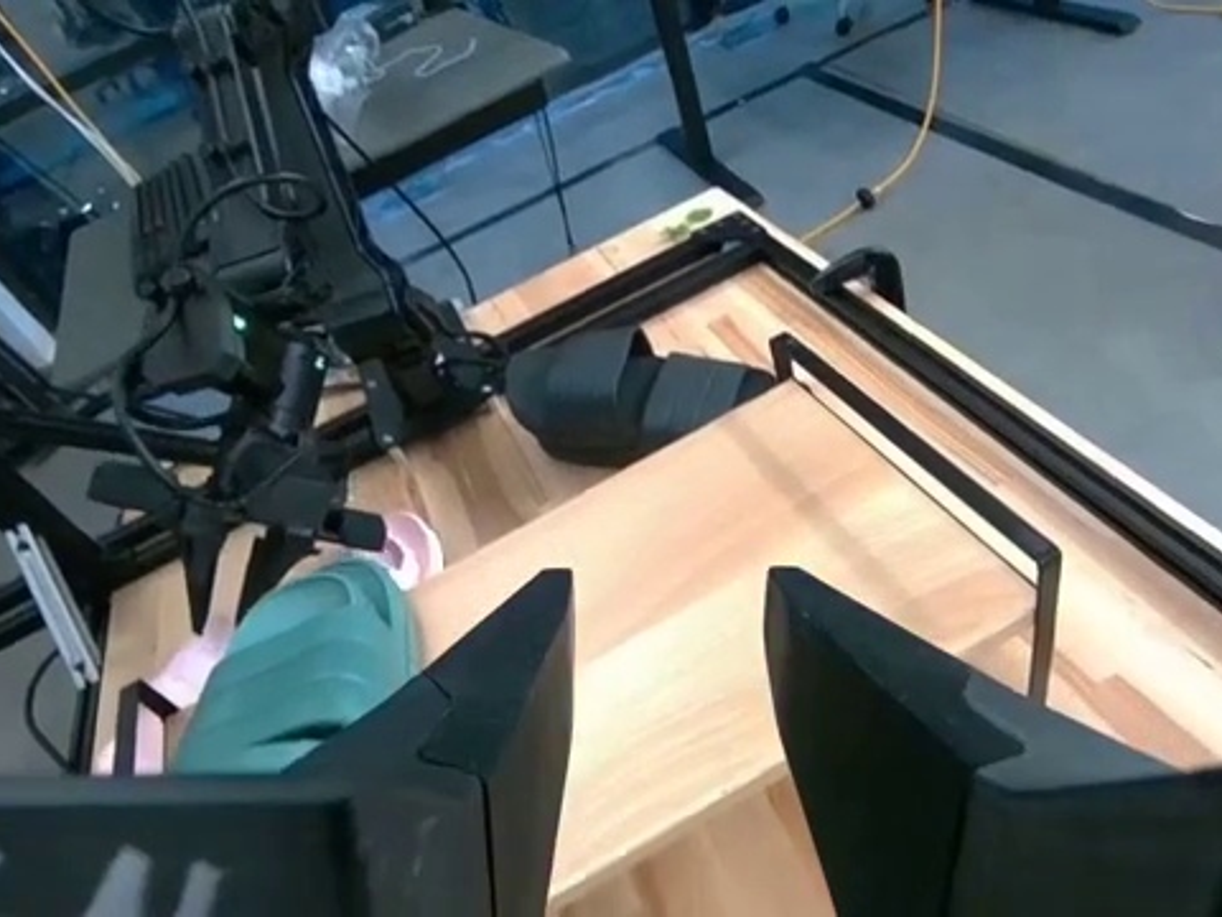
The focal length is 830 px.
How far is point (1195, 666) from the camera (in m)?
0.450
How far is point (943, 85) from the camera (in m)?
2.991
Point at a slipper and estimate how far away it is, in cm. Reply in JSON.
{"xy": [604, 398], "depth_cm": 64.9}
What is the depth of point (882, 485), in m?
0.416
